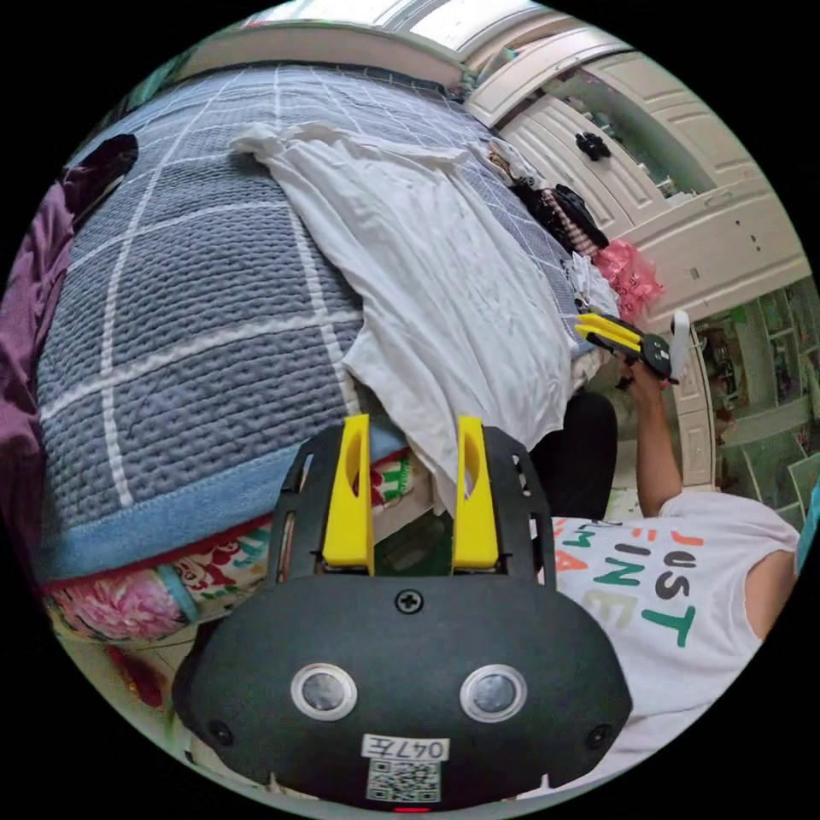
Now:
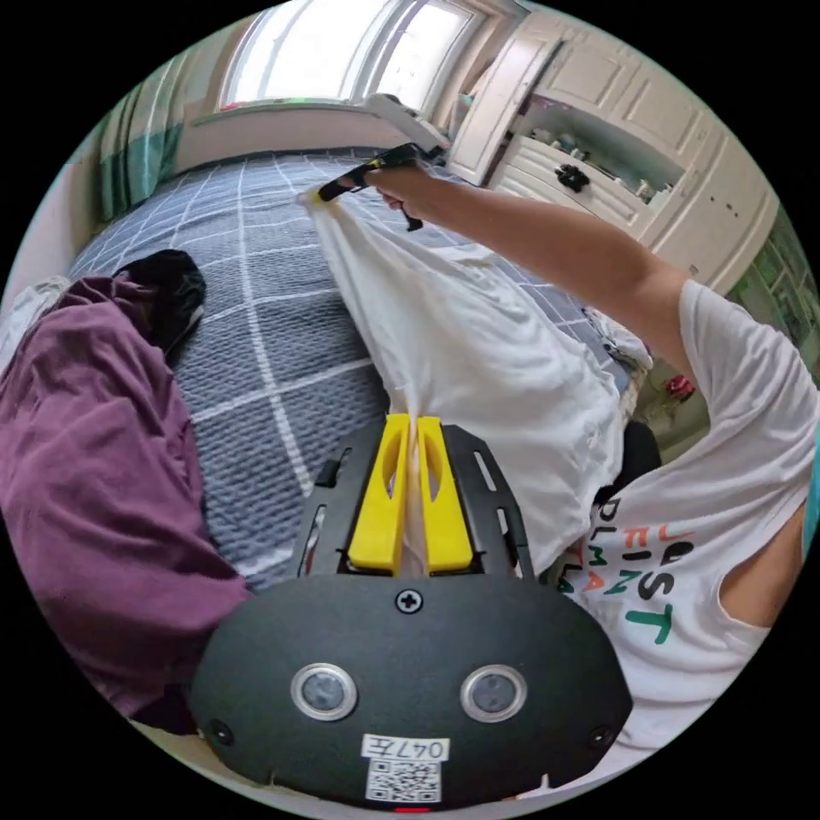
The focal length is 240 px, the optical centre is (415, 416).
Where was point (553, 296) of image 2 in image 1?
[530, 233]
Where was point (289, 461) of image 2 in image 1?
[109, 297]
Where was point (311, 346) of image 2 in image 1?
[189, 194]
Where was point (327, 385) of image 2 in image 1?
[180, 226]
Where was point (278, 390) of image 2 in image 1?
[136, 233]
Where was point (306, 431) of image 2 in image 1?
[136, 268]
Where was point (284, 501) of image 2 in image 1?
[89, 338]
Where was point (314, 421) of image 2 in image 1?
[148, 258]
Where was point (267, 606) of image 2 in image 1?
on the gripper
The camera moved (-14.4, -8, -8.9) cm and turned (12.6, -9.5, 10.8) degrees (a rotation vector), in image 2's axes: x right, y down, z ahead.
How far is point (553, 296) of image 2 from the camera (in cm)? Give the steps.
In image 1: (530, 233)
Lens distortion: too large to triangulate
Depth ≈ 73.6 cm
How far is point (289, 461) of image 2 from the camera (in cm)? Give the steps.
In image 1: (109, 297)
Lens distortion: too large to triangulate
Depth ≈ 23.6 cm
